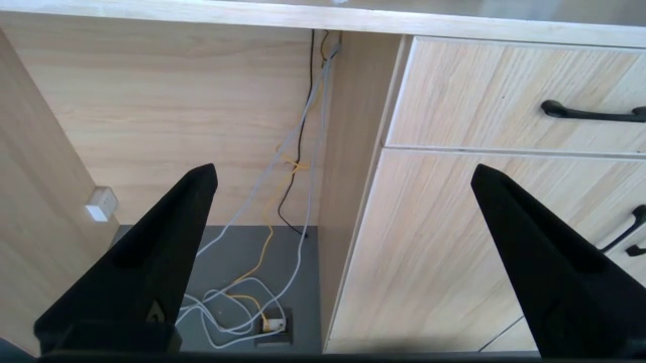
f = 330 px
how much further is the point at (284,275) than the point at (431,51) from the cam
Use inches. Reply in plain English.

About 33.5 inches.

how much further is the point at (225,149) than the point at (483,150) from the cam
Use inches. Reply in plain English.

About 24.6 inches.

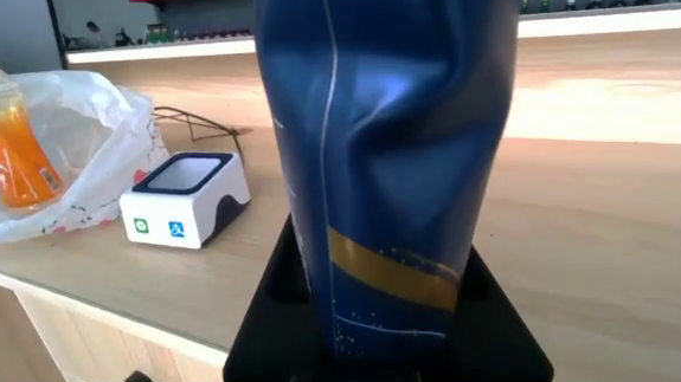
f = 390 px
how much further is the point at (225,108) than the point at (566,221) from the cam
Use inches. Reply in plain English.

About 18.0 inches.

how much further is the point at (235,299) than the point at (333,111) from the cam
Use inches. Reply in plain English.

About 11.0 inches.

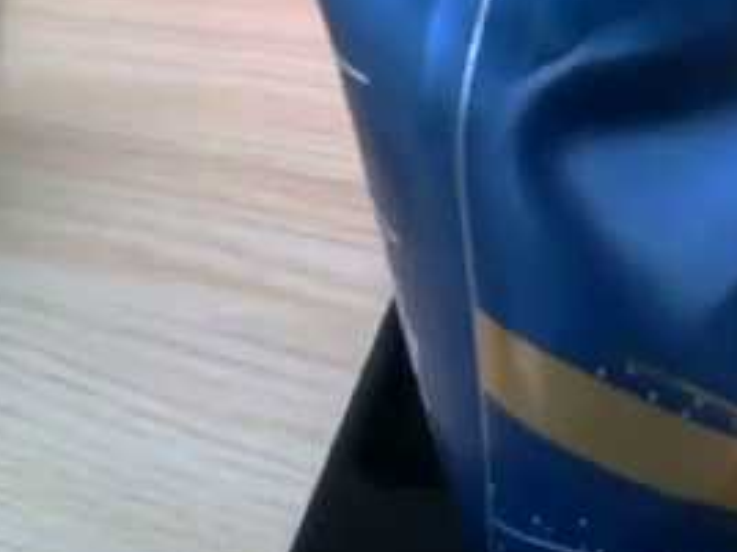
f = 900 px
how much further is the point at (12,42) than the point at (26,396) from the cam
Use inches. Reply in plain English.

About 6.2 inches.

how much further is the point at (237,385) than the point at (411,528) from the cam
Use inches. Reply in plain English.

About 5.2 inches.

